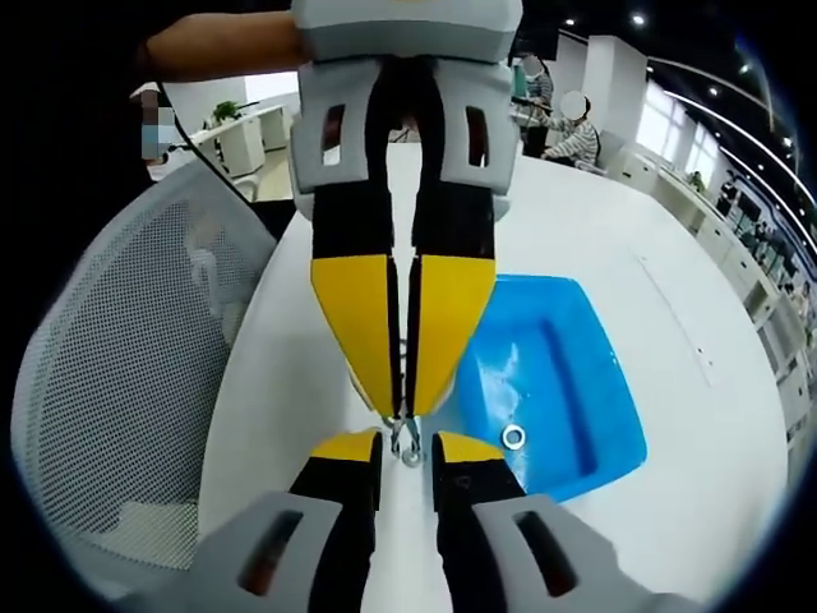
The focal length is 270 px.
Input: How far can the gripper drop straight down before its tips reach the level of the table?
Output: I'd estimate 5.3cm.
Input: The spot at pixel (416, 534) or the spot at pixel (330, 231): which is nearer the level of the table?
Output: It's the spot at pixel (416, 534).
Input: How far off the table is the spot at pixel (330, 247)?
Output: Its height is 14.6cm.
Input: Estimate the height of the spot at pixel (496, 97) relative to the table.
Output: Its height is 18.5cm.
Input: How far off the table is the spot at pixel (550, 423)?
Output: It's 0.0cm up.
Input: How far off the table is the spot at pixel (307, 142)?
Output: It's 16.9cm up.
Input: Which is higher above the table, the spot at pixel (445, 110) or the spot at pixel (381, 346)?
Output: It's the spot at pixel (445, 110).
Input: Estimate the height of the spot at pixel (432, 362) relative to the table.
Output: Its height is 12.4cm.
